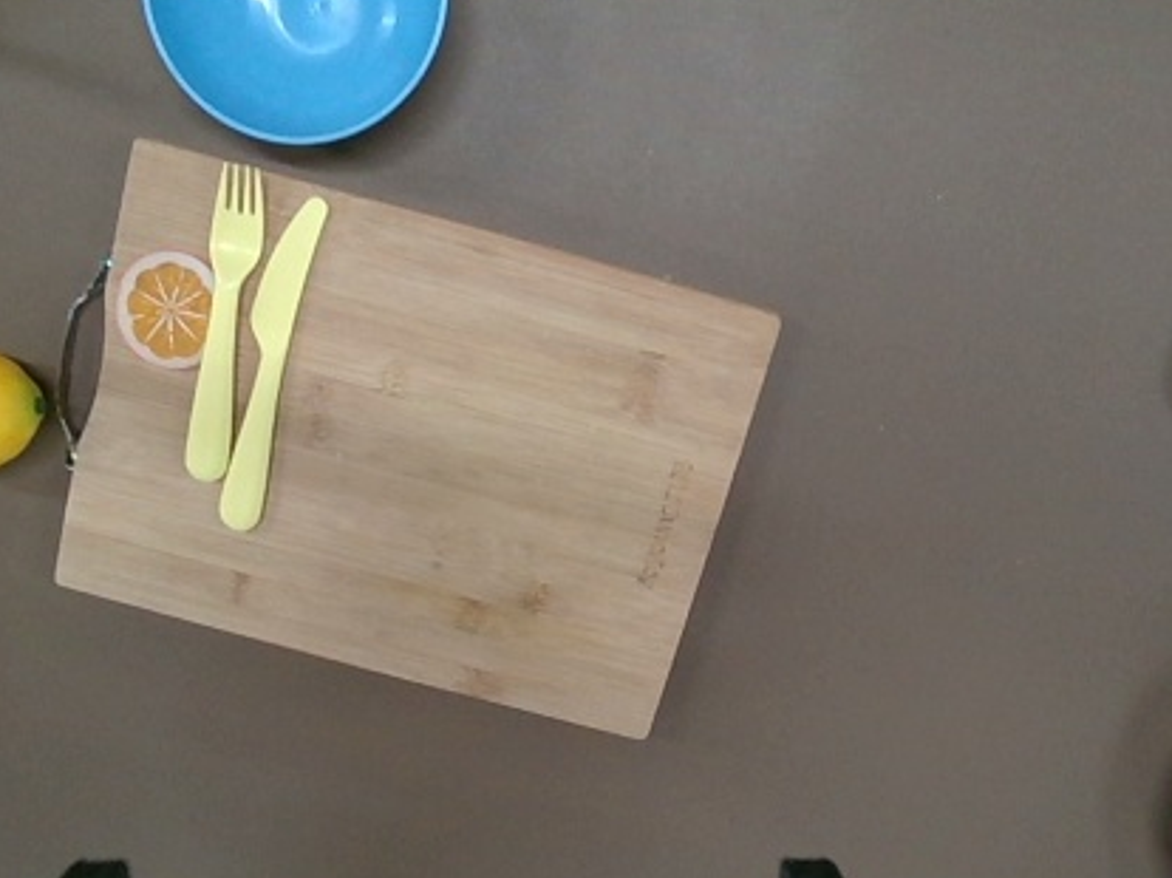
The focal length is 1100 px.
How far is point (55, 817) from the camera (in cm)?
61.7
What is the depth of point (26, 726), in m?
0.606
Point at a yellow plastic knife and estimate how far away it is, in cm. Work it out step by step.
Pixel: (281, 284)
Edges: (231, 528), (301, 207)
Size in pixels = sqrt((301 - 231)^2 + (528 - 207)^2) = 329 px
Physical size ≈ 16.7 cm
Depth = focal length * physical size / size in pixels = 1100 * 16.7 / 329 = 55.8 cm
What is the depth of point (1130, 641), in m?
0.590
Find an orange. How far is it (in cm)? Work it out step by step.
Pixel: (162, 298)
Edges: (157, 362), (169, 250)
Size in pixels = sqrt((169 - 157)^2 + (362 - 250)^2) = 113 px
Physical size ≈ 5.6 cm
Depth = focal length * physical size / size in pixels = 1100 * 5.6 / 113 = 54.5 cm
